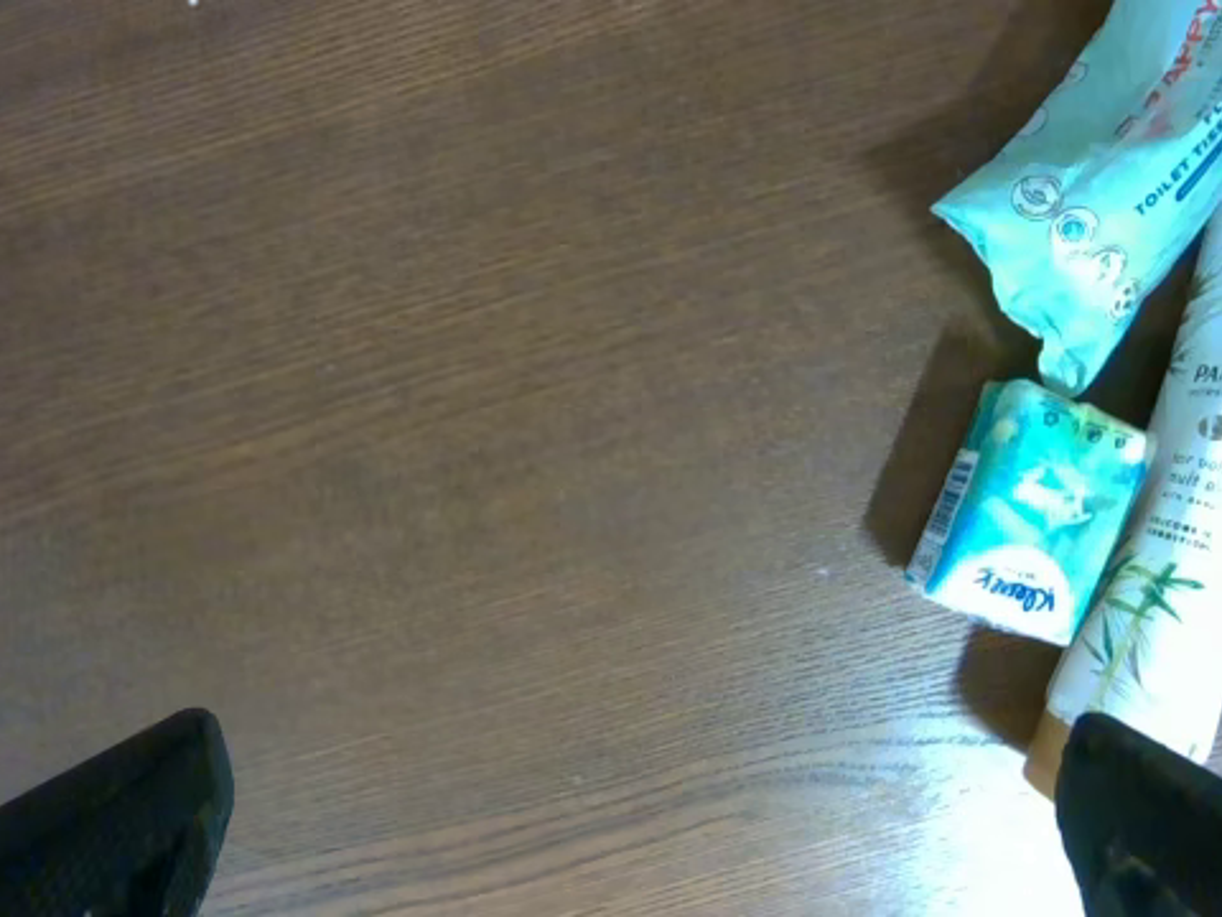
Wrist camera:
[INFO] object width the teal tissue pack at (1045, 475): 5.5 cm
